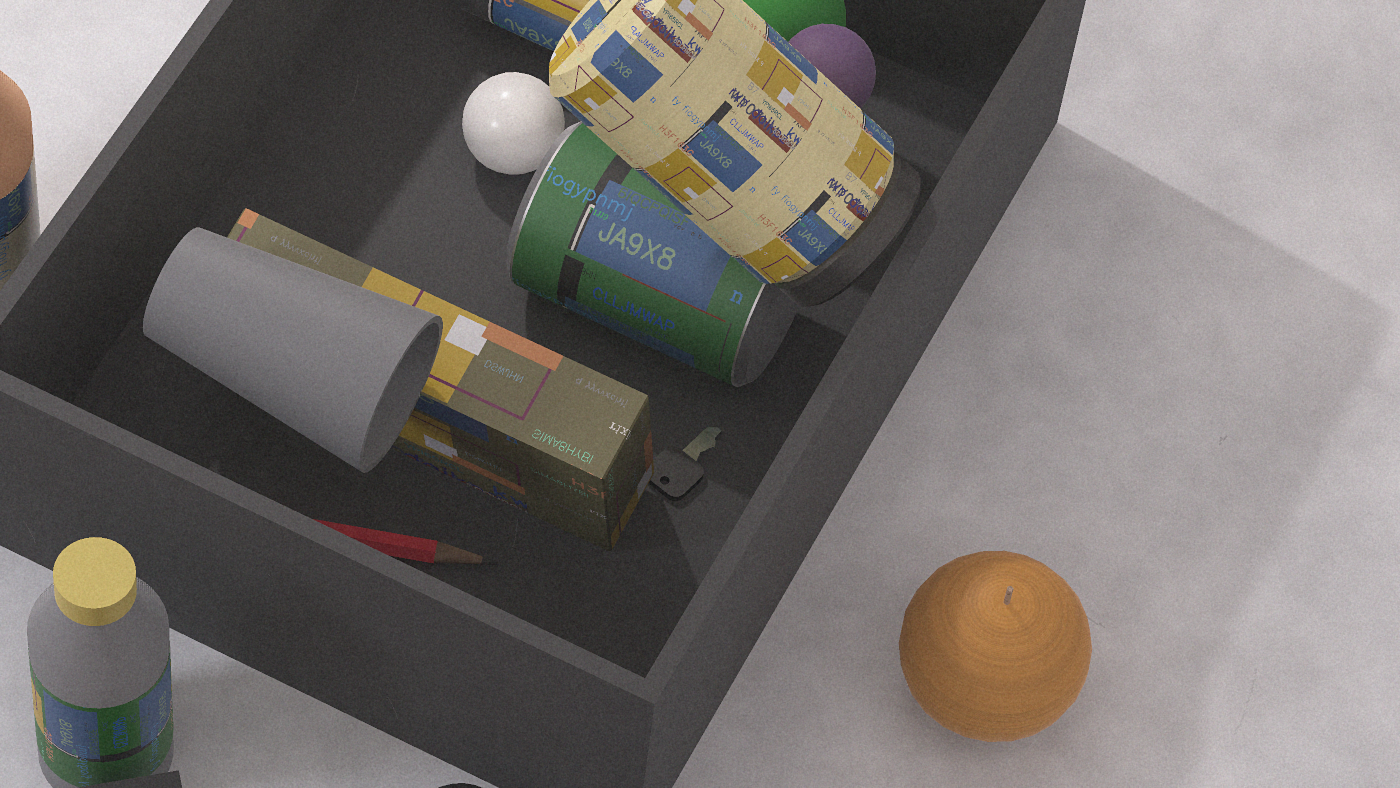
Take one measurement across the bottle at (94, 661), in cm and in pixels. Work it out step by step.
Actual span ≈ 5.1 cm
Endpoints: (30, 667), (170, 654)
Span in the image = √((170 − 30)² + (667 − 654)²) = 141 px
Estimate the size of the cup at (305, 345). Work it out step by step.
Actual span ≈ 11.4 cm
Endpoints: (160, 273), (416, 401)
Span in the image = √((416 − 160)² + (401 − 273)²) = 286 px
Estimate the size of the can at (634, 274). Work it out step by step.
Actual span ≈ 12.0 cm
Endpoints: (528, 186), (757, 377)
Span in the image = √((757 − 528)² + (377 − 186)²) = 298 px
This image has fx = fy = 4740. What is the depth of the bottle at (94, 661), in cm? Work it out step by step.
Depth = focal length × actual span / span in the image = 4740 × 5.1 / 141 = 171.4 cm
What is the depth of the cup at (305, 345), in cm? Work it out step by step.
Depth = focal length × actual span / span in the image = 4740 × 11.4 / 286 = 188.9 cm
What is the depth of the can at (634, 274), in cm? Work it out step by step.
Depth = focal length × actual span / span in the image = 4740 × 12.0 / 298 = 190.9 cm
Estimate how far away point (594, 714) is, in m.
1.759
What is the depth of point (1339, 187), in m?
2.027
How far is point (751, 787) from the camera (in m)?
1.851
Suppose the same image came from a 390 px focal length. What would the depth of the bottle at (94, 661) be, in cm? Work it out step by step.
Depth = focal length × actual span / span in the image = 390 × 5.1 / 141 = 14.1 cm
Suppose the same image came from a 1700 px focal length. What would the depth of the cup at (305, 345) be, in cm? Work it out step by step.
Depth = focal length × actual span / span in the image = 1700 × 11.4 / 286 = 67.8 cm
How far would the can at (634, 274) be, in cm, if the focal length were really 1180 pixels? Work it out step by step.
Depth = focal length × actual span / span in the image = 1180 × 12.0 / 298 = 47.5 cm
